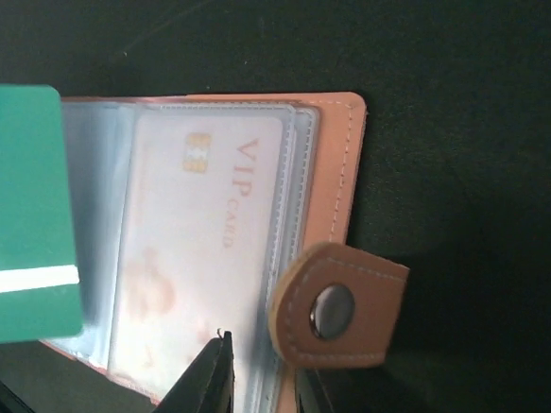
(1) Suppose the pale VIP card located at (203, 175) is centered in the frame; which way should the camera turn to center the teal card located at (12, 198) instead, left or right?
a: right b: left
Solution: b
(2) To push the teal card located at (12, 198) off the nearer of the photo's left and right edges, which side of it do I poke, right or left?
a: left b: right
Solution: b
